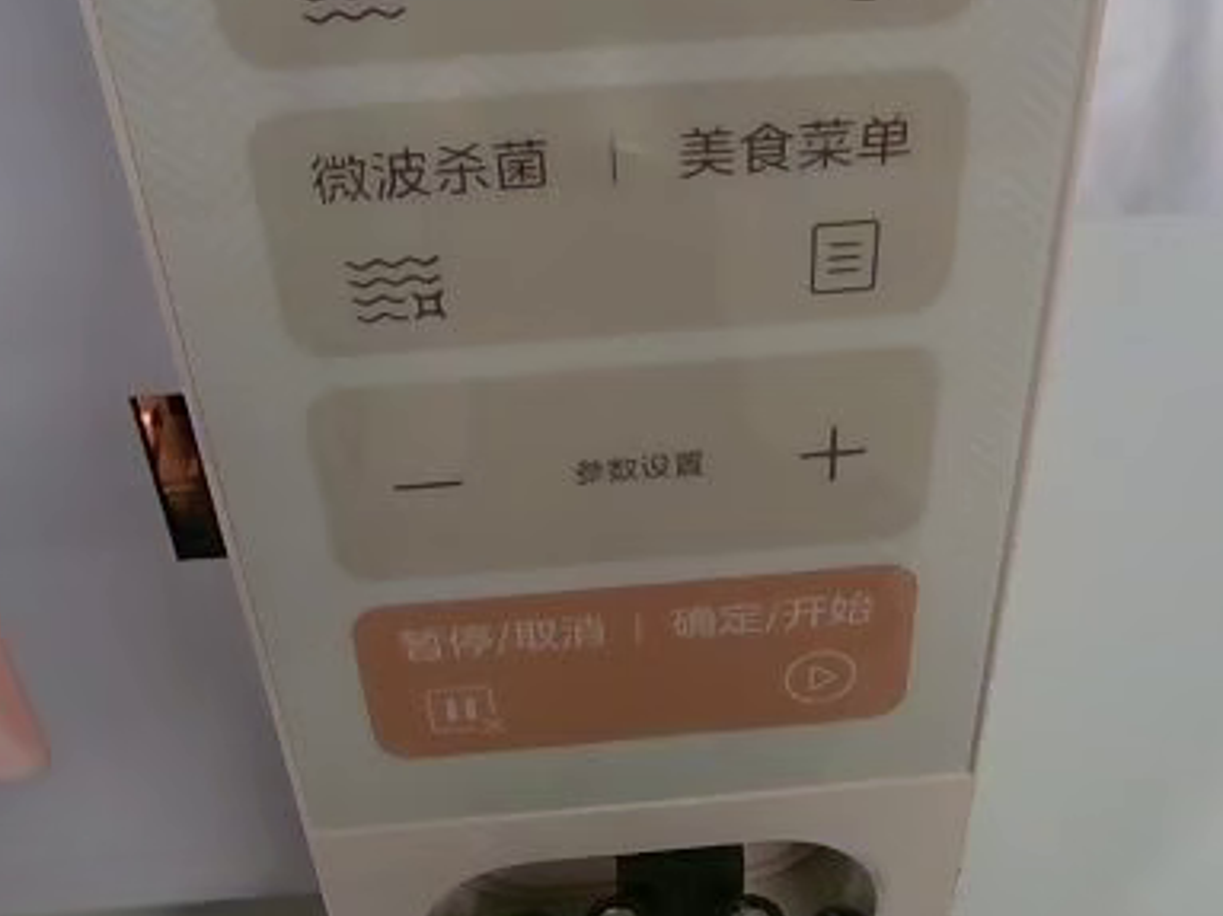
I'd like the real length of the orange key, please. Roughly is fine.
59 millimetres
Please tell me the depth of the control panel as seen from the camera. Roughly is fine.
105 millimetres
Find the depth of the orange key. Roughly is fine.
134 millimetres
